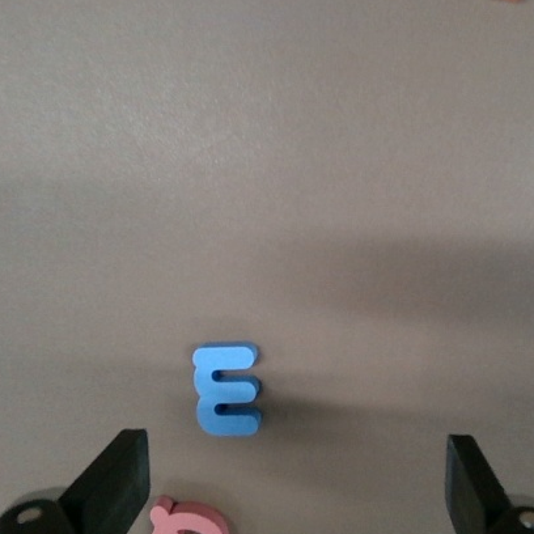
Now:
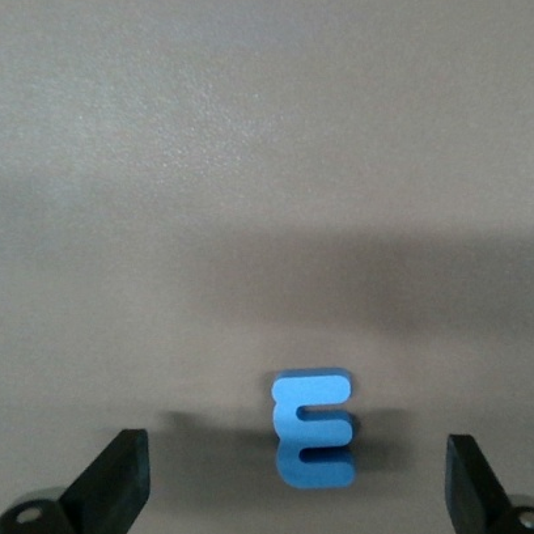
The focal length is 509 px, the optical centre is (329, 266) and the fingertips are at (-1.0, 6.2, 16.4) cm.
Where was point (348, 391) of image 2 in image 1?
[253, 360]
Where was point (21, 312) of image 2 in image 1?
[0, 293]
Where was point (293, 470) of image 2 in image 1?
[210, 420]
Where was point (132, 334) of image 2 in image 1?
[86, 312]
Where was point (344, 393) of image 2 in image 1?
[251, 361]
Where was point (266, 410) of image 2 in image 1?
[188, 372]
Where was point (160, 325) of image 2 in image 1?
[108, 305]
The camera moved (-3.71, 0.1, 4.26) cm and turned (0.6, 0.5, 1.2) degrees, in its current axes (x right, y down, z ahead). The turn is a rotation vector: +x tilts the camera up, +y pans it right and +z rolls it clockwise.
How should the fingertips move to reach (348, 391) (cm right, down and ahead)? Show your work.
Match in image 1: (253, 360)
Lens distortion: small
Without the rotation = (253, 360) rotated by (-0.6, -0.5, -1.2) degrees = (250, 367)
Disparity in x = 250 − 348 = -98 px
Pixels from centre = 250 − 329 = -79 px
Depth = (focal length × move right − pixels from centre × move ahead) ÷ disparity = (509 × (-3.71) − (-79) × 4.26) ÷ (-98) = (-1888.39 − (-336.54)) ÷ (-98) = -1551.85 ÷ (-98) = 15.8 cm
Right of the camera = (x − centre x) × depth ÷ focal length = (348 − 329) × 15.8 ÷ 509 = 0.6 cm
Down from the camera = (y − centre y) × depth ÷ focal length = (391 − 266) × 15.8 ÷ 509 = 3.9 cm
From the fingertips = (right, down, depth) − fingertips = (0.6, 3.9, 15.8) − (-1.0, 6.2, 16.4) = (1.6, -2.3, -0.6) cm
Would closing now pinch that exact spot? no
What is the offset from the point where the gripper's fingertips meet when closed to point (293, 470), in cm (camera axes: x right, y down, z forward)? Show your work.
Match in image 1: (210, 420)
Lens distortion: small
Without the rotation = (210, 420) rotated by (-0.6, -0.5, -1.2) degrees = (208, 429)
Disparity in x = 208 − 293 = -85 px
Pixels from centre = 208 − 329 = -121 px
Depth = (focal length × move right − pixels from centre × move ahead) ÷ disparity = (509 × (-3.71) − (-121) × 4.26) ÷ (-85) = (-1888.39 − (-515.46)) ÷ (-85) = -1372.93 ÷ (-85) = 16.2 cm
Right of the camera = (x − centre x) × depth ÷ focal length = (293 − 329) × 16.2 ÷ 509 = -1.1 cm
Down from the camera = (y − centre y) × depth ÷ focal length = (470 − 266) × 16.2 ÷ 509 = 6.5 cm
From the fingertips = (right, down, depth) − fingertips = (-1.1, 6.5, 16.2) − (-1.0, 6.2, 16.4) = (-0.1, 0.3, -0.2) cm
Would closing now pinch that exact spot? yes
